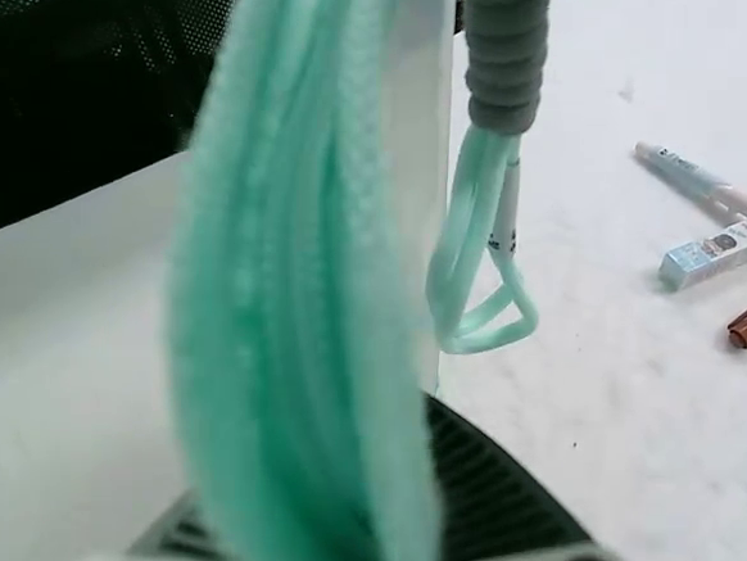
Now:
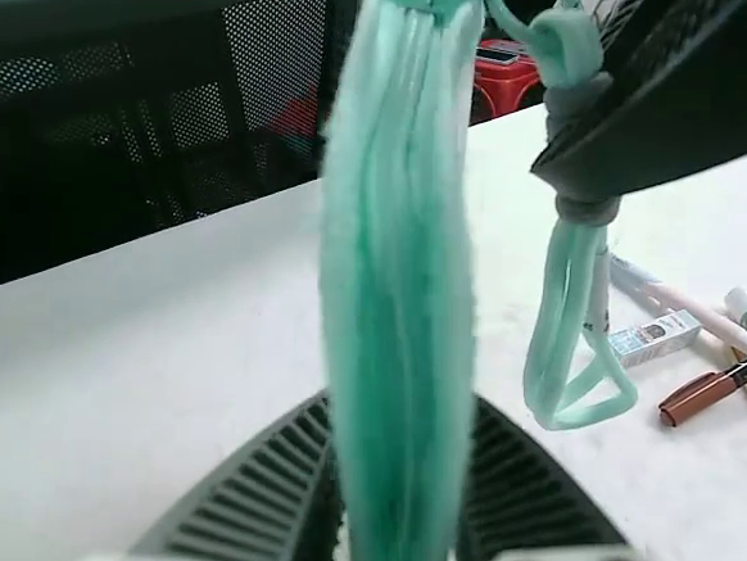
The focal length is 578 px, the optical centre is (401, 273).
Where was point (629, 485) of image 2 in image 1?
[694, 414]
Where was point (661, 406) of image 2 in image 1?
[730, 327]
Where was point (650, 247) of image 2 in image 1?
[718, 144]
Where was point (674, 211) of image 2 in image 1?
out of view
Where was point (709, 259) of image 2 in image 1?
out of view
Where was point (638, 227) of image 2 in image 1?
[705, 122]
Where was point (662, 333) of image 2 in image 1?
[733, 244]
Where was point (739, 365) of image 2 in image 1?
out of view
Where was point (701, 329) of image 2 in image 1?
out of view
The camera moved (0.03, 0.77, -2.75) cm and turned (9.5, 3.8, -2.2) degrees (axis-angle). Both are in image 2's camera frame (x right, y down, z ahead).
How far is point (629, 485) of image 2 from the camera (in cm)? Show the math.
In image 1: (694, 414)
Lens distortion: small
Corrected for the turn = (694, 414) rotated by (-9.5, -3.8, 2.2) degrees = (655, 526)
Parallax in y = 526 - 485 = 41 px
Pixels from centre = 526 - 273 = 253 px
Depth = (focal length * move down - pixels from centre * move ahead) / parallax = (578 * 0.77 - 253 * (-2.75)) / 41 = (445.06 - (-695.75)) / 41 = 1140.81 / 41 = 27.8 cm
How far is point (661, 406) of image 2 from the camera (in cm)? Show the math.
In image 1: (730, 327)
Lens distortion: small
Corrected for the turn = (730, 327) rotated by (-9.5, -3.8, 2.2) degrees = (686, 434)
Parallax in y = 434 - 406 = 28 px
Pixels from centre = 434 - 273 = 161 px
Depth = (focal length * move down - pixels from centre * move ahead) / parallax = (578 * 0.77 - 161 * (-2.75)) / 28 = (445.06 - (-442.75)) / 28 = 887.81 / 28 = 31.7 cm
